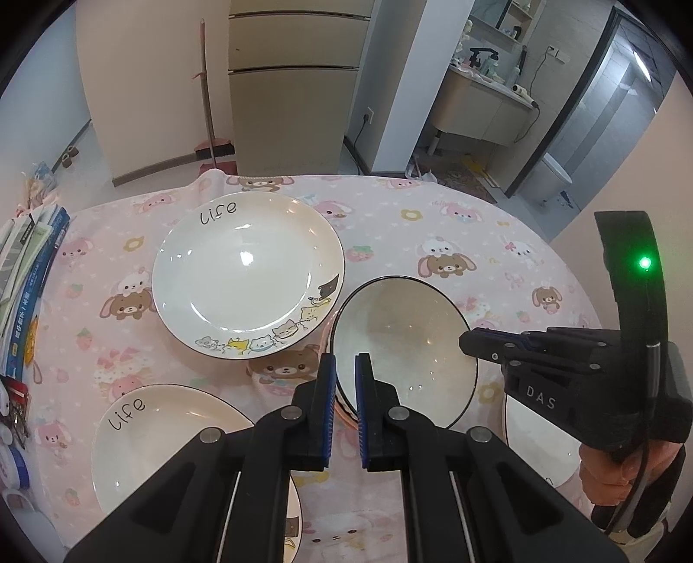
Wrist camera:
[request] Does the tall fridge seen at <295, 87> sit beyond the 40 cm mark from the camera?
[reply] Yes.
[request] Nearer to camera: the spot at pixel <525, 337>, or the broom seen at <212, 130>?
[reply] The spot at pixel <525, 337>.
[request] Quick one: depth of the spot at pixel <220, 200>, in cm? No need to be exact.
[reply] Around 28 cm.
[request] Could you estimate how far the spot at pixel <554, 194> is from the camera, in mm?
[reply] Around 1804 mm.
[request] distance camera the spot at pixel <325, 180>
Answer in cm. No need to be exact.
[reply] Around 37 cm.
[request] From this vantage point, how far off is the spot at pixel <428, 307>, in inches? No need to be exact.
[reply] Around 8 in.
